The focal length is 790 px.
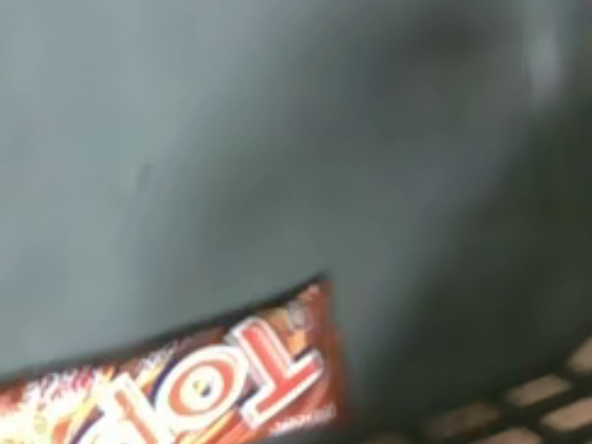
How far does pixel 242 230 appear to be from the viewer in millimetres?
290

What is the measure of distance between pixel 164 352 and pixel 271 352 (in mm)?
38

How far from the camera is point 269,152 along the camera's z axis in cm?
29.3

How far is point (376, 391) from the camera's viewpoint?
0.31 meters

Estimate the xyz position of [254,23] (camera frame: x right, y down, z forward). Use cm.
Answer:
(-1.6, -7.2, 28.8)

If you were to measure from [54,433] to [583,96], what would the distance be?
0.24m

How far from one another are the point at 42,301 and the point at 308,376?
0.10 m

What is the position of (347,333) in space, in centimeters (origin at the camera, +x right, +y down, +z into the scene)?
(1.8, 4.2, 30.3)

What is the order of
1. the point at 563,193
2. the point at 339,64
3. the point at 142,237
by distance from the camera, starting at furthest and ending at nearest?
the point at 563,193 > the point at 339,64 > the point at 142,237

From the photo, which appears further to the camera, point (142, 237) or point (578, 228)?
point (578, 228)

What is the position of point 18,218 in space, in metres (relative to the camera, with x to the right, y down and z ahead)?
(-0.096, -0.001, 0.264)

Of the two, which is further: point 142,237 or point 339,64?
point 339,64

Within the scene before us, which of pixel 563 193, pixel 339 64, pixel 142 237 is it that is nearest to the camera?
pixel 142 237

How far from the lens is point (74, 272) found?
0.27 meters

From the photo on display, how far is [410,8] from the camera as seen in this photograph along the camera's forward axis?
1.013 ft

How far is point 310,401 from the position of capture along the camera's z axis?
0.944 feet

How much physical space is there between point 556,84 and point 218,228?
150mm

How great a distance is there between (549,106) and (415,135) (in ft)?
0.20

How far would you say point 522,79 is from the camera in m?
0.33

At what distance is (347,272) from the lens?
0.30 metres

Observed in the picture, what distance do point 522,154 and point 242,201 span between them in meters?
0.12

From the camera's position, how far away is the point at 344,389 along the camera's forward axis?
299 mm
